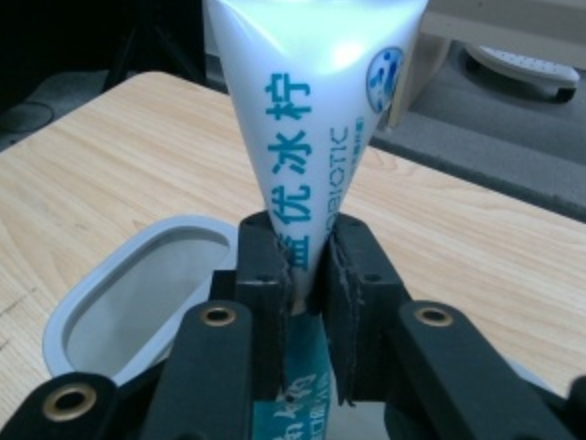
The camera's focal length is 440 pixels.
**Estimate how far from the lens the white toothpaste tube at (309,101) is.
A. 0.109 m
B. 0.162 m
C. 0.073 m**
C.

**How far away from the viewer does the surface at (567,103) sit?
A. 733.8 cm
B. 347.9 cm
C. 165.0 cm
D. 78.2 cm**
C.

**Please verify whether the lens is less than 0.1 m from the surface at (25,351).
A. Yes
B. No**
B.

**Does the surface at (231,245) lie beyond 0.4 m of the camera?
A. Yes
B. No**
B.

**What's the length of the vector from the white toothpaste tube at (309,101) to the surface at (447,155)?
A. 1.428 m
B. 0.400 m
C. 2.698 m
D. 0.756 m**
A.

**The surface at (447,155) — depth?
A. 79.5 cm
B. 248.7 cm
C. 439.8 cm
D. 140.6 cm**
D.

